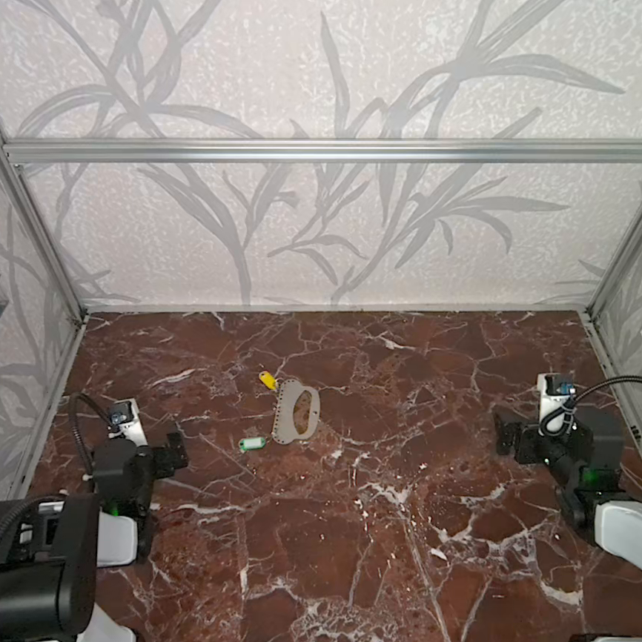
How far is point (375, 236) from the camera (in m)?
1.145
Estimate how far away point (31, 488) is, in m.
0.966
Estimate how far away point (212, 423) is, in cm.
105.0
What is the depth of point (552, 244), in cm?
115.8
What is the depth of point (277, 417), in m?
1.055
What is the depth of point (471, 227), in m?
1.127
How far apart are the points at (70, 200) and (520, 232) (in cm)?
90.9
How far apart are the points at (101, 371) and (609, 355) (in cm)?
110.6
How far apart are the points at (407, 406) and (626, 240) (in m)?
0.572
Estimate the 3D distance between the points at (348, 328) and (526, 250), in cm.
41.6
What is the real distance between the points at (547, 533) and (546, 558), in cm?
4.3
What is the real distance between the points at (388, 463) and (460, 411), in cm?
19.0
